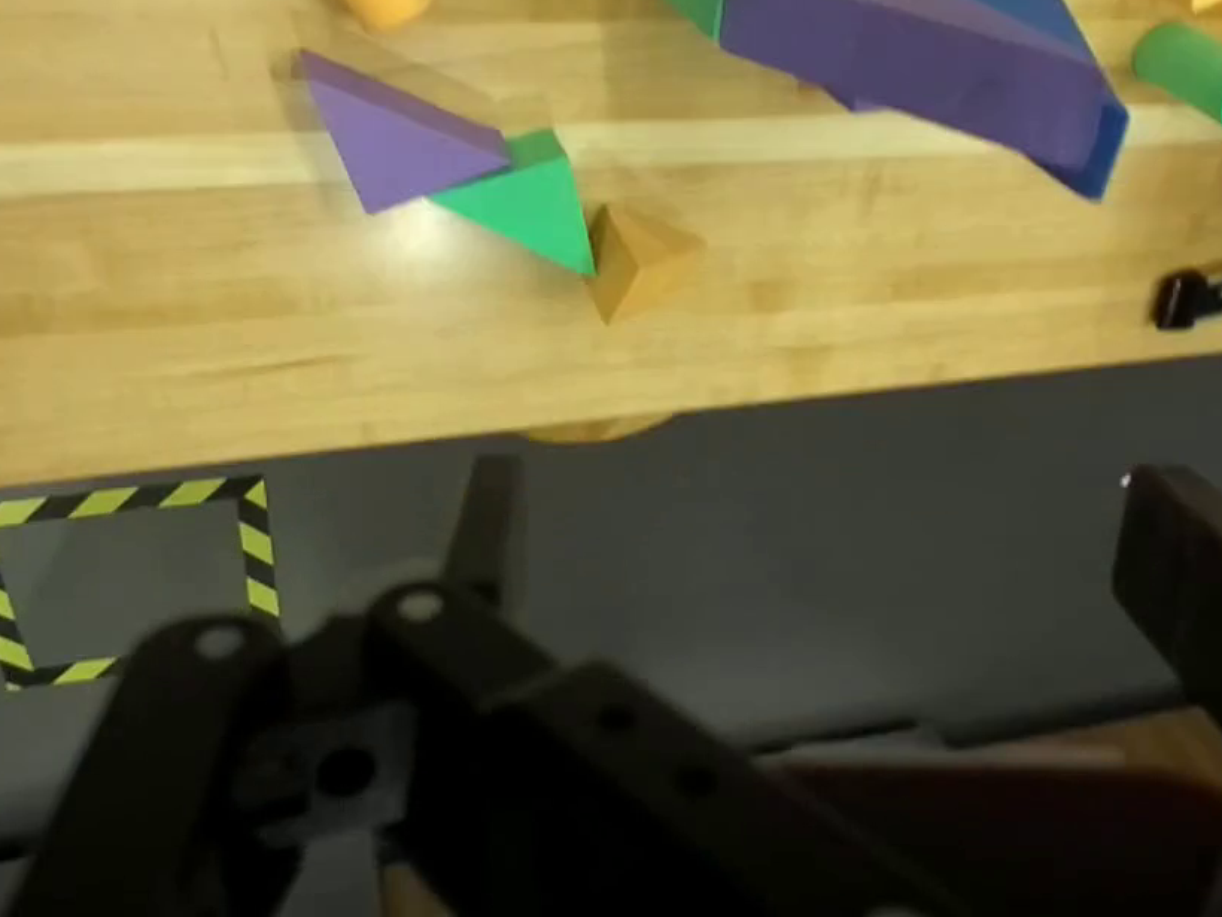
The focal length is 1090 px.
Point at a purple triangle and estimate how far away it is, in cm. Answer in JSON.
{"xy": [416, 151], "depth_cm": 50.4}
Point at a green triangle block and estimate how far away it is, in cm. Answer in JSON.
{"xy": [522, 203], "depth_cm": 53.3}
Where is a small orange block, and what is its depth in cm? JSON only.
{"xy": [647, 251], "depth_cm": 55.3}
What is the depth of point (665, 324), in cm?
64.8
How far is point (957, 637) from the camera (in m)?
2.527
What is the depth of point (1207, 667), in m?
0.138
